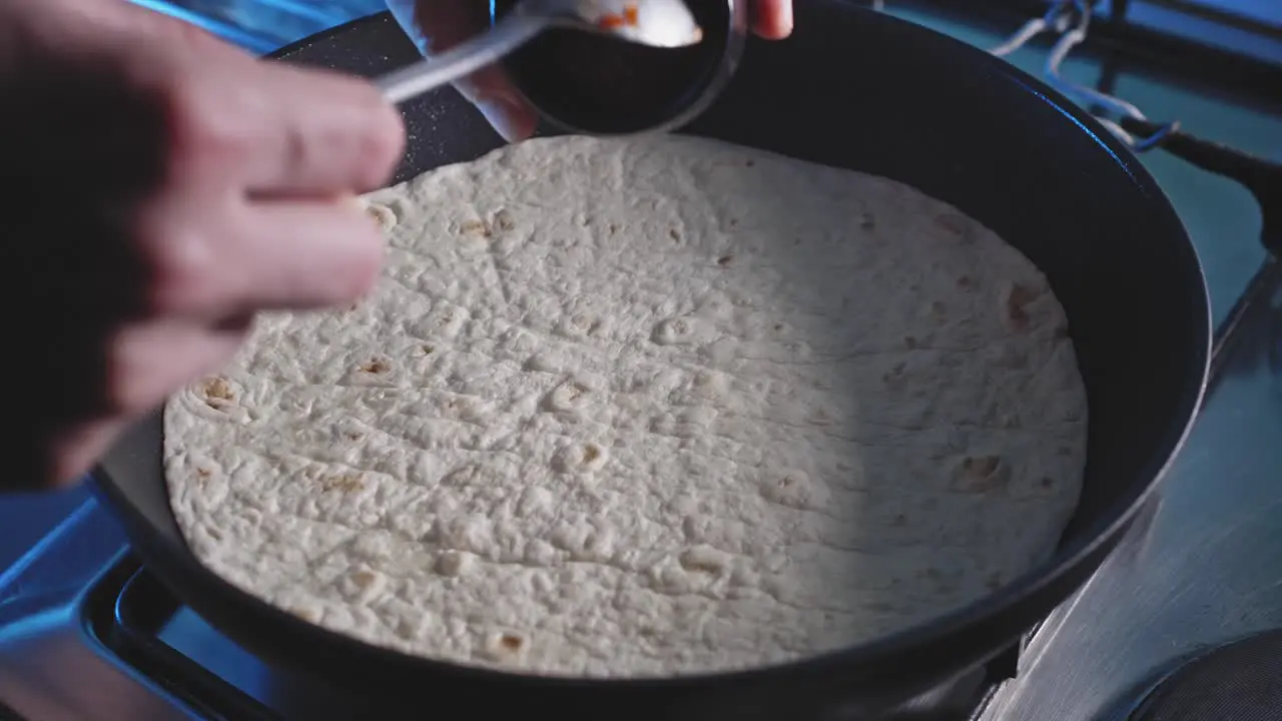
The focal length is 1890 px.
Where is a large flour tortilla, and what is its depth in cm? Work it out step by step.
Position in the image: (646, 420)
Edges: (165, 459), (1076, 382)
Size in pixels = √((1076 - 165)² + (459 - 382)²) = 914 px
Physical size ≈ 24.5 cm
Distance = focal length · physical size / size in pixels = 1890 · 24.5 / 914 = 50.7 cm
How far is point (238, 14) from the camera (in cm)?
67.5
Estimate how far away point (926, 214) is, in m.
0.57
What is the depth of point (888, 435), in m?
0.50
